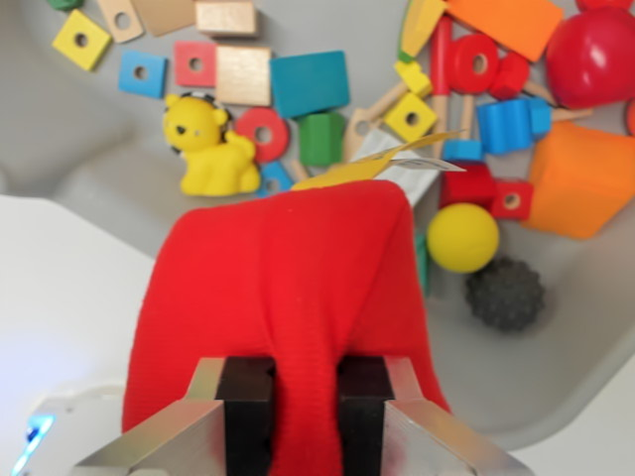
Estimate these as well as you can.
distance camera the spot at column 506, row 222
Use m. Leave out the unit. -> 0.481
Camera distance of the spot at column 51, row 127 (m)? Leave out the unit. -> 0.390
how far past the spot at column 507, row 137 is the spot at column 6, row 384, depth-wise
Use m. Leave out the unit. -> 0.095
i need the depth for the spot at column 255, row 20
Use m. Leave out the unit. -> 0.393
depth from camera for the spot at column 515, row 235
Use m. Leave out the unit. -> 0.485
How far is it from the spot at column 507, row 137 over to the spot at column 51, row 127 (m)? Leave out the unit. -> 0.367
